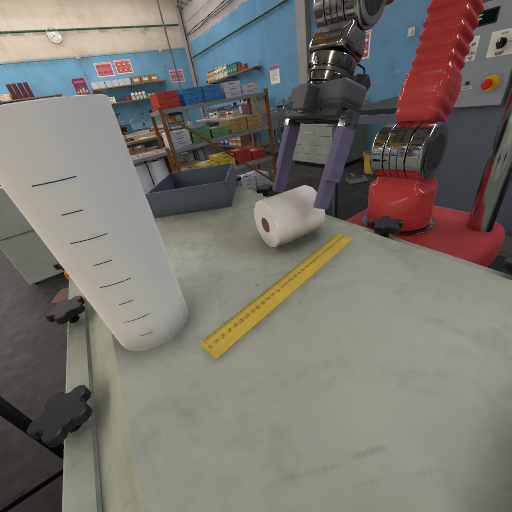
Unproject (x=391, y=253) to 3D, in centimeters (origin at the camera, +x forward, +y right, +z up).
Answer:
(39.2, 21.3, 0.4)

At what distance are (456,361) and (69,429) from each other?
39.0cm

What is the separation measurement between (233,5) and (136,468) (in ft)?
24.427

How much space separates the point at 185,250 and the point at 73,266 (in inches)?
10.85

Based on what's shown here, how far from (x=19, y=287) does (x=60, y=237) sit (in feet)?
10.161

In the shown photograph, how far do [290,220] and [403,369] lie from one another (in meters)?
0.259

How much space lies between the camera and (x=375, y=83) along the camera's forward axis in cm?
359.4

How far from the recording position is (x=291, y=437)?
0.675 feet

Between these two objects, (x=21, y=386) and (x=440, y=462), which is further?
(x=21, y=386)

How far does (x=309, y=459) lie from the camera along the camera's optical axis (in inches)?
7.55

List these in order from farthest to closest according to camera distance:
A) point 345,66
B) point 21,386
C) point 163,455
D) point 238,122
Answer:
point 238,122
point 21,386
point 345,66
point 163,455

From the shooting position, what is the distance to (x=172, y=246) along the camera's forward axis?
0.535 m

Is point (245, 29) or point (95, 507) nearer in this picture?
point (95, 507)

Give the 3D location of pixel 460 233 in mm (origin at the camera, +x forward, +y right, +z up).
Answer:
(595, 488, 54)

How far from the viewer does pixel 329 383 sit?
0.238 meters

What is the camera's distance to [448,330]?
0.869 ft

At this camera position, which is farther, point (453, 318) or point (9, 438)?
point (9, 438)

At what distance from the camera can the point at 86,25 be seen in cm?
617.2

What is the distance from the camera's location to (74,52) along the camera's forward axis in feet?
20.445

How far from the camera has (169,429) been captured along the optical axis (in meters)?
0.226

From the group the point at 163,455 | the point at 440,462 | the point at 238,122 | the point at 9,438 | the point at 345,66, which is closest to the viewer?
the point at 440,462

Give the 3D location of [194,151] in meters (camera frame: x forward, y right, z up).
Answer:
(5.443, -1.340, 2.278)

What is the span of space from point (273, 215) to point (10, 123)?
31.0cm
